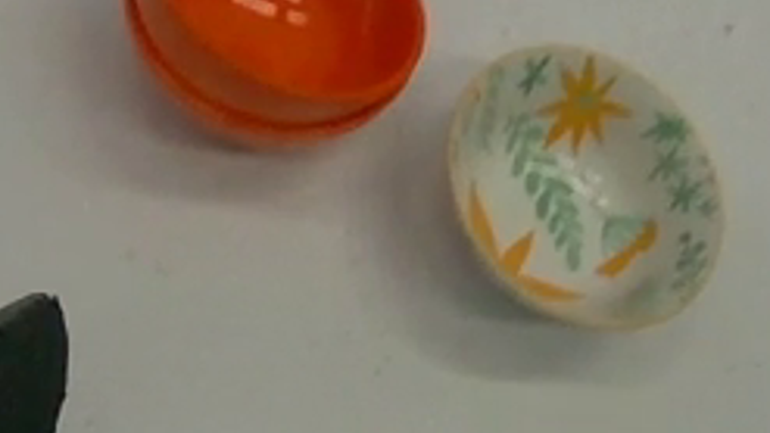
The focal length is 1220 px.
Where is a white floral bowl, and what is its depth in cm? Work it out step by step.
Location: (587, 197)
Edge pixels: (474, 80), (692, 298)
Size in pixels = √((692 - 474)² + (298 - 80)²) = 308 px
True size ≈ 12.1 cm
Distance from the camera = focal length · true size / size in pixels = 1220 · 12.1 / 308 = 47.9 cm
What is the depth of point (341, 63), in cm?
47.2
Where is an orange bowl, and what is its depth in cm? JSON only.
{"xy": [285, 7], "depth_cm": 48.4}
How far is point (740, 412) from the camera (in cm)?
52.4
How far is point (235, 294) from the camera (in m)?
0.457
